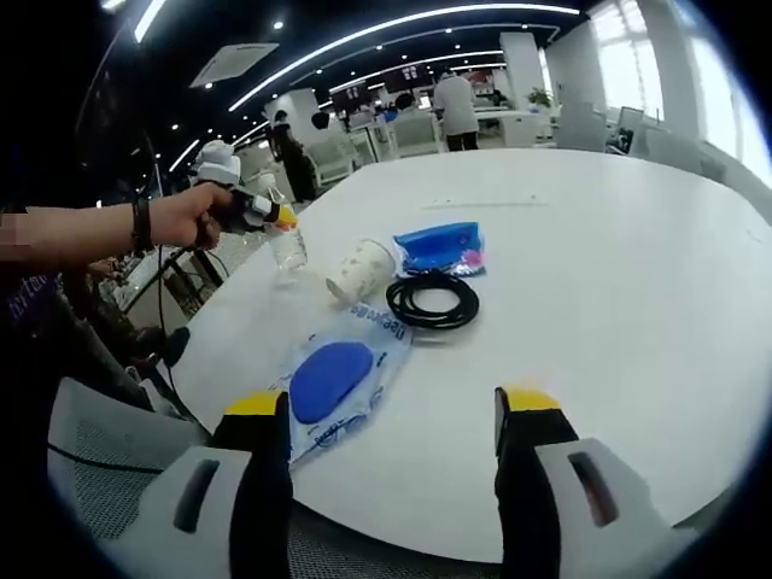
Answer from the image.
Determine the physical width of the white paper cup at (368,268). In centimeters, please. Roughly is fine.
6 centimeters.
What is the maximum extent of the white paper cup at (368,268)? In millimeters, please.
92 millimeters.
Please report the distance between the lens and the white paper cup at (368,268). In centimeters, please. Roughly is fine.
33 centimeters.
